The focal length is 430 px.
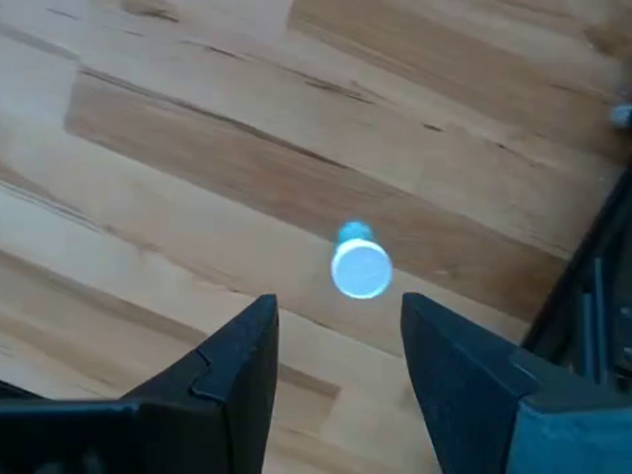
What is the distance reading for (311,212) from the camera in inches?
10.01

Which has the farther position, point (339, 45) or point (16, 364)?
point (16, 364)

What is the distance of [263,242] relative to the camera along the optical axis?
26.0 centimetres

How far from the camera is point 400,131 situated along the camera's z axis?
0.792 feet

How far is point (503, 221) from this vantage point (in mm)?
253

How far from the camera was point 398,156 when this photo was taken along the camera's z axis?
24.5 centimetres

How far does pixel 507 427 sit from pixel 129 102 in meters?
0.247

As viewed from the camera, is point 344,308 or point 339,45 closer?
point 339,45

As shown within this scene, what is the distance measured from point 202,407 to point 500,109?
236 millimetres

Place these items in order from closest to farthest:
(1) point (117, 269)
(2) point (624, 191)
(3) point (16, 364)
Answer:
(2) point (624, 191) < (1) point (117, 269) < (3) point (16, 364)

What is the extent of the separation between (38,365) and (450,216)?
0.290m

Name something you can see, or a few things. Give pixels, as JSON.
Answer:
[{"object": "round white cap", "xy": [360, 269]}]

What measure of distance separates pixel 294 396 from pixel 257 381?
8.89 inches

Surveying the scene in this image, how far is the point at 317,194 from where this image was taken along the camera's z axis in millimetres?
252

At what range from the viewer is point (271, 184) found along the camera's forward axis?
0.251 metres

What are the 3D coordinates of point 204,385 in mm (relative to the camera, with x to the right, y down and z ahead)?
(-16, 21, 61)

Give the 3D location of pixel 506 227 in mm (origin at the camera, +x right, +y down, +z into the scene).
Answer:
(111, -6, 253)

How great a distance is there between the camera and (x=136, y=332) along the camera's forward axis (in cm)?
27.8
